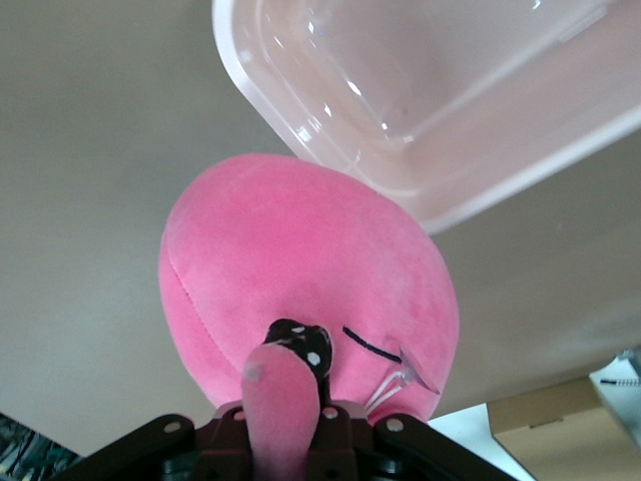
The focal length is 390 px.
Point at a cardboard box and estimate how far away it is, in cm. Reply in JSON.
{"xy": [557, 430], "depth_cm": 58.3}
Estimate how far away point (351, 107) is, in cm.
39.9
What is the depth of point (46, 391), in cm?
81.3
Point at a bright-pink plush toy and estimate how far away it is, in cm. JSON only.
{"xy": [272, 237], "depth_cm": 16.3}
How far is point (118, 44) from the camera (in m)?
0.399
